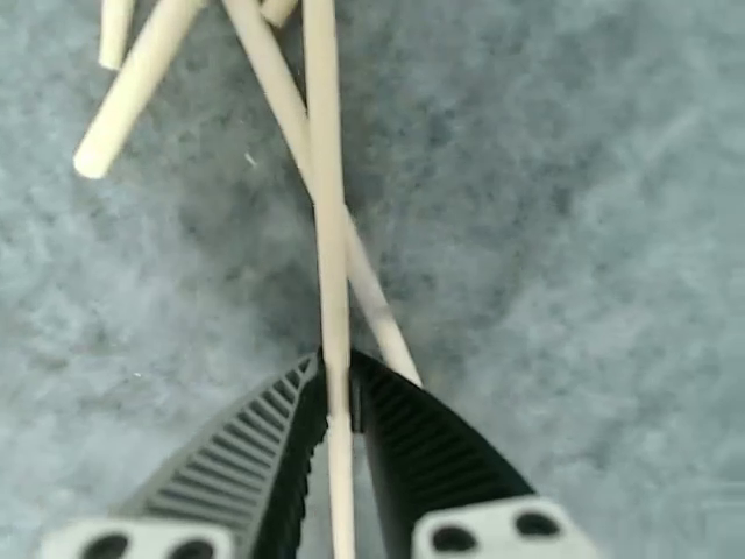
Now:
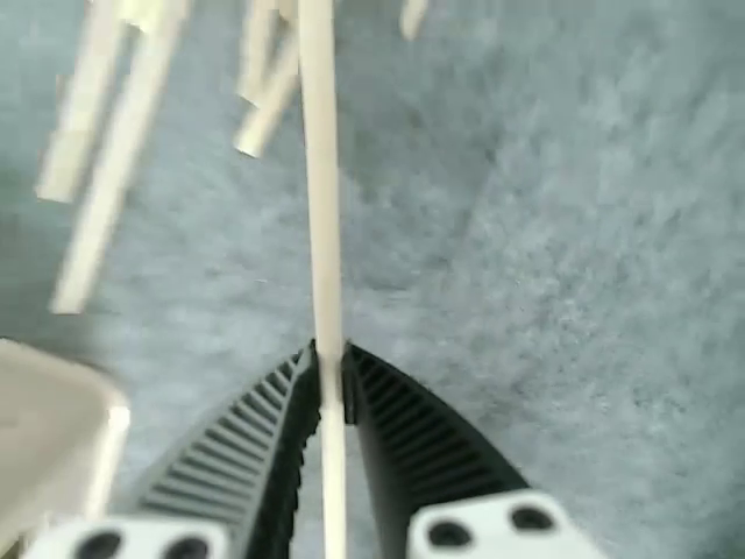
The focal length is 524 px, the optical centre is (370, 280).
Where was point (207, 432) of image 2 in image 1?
on the gripper
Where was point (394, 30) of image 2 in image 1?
out of view
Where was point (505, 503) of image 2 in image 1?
on the gripper
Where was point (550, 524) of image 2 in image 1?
on the gripper
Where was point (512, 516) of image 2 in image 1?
on the gripper
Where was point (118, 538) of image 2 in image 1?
on the gripper
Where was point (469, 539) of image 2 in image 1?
on the gripper
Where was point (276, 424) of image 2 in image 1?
on the gripper
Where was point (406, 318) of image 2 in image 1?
hidden
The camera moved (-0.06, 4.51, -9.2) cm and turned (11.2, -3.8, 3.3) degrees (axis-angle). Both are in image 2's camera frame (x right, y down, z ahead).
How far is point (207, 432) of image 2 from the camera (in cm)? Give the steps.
Same point in image 1: it moves with the camera, so can't triangulate
Depth by eye ≈ 9.5 cm
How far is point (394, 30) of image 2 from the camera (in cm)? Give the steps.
Same point in image 1: out of view, so can't triangulate
Depth by eye ≈ 19.3 cm
